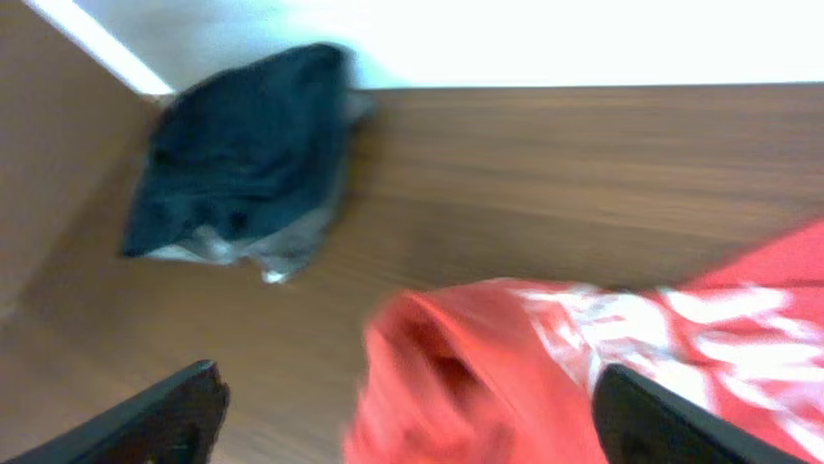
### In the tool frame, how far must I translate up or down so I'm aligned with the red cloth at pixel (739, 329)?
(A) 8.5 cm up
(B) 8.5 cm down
B

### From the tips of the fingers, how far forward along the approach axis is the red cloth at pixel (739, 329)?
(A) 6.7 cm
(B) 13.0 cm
B

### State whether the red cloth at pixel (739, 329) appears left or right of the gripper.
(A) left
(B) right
B

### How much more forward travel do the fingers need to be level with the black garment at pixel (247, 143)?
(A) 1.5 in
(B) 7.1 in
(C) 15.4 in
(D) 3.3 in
C

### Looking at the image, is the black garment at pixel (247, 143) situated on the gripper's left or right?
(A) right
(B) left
B

